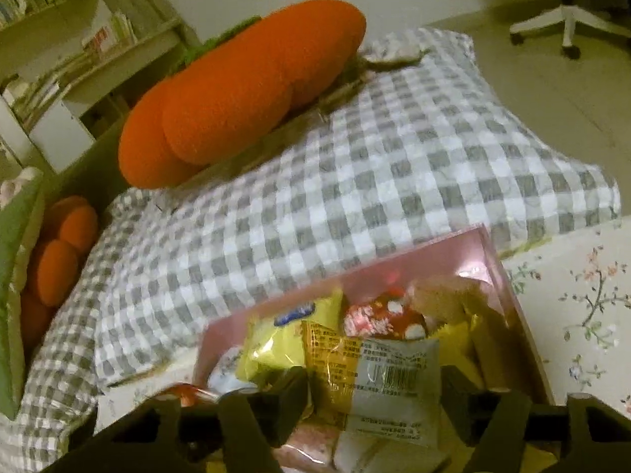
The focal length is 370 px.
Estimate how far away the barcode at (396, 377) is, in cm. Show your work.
Actual size ≈ 1.8 cm
Edges: (371, 375), (416, 380)
Size in the image = √((416 - 371)² + (380 - 375)²) = 45 px
Depth = focal length × actual size / size in the image = 370 × 1.8 / 45 = 14.8 cm
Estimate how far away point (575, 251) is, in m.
0.259
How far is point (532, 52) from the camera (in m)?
1.201
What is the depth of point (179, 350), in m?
0.367
